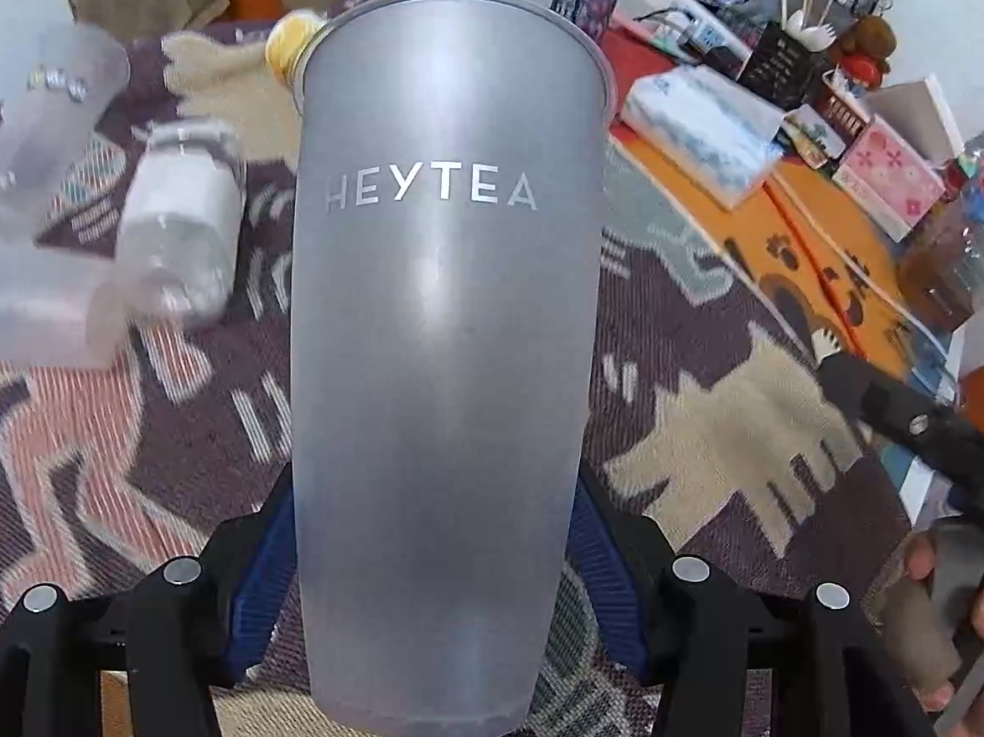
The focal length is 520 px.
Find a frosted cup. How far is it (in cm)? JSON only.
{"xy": [455, 111], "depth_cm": 8.8}
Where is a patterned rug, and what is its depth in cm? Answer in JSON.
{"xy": [22, 478], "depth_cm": 19.3}
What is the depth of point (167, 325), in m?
0.252
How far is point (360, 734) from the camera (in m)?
0.167
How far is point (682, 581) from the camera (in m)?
0.070
